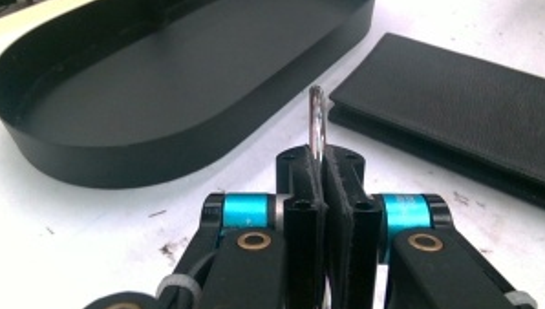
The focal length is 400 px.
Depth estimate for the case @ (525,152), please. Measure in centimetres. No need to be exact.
19cm
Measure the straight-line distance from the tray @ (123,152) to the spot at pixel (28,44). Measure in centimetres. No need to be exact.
13cm
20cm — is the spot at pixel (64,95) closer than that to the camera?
nope
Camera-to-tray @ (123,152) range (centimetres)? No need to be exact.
19cm
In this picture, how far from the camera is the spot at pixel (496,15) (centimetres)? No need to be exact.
34cm
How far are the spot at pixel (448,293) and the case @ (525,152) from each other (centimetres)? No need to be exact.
17cm
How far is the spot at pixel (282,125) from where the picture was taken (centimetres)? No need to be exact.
24cm
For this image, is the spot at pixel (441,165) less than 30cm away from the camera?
yep
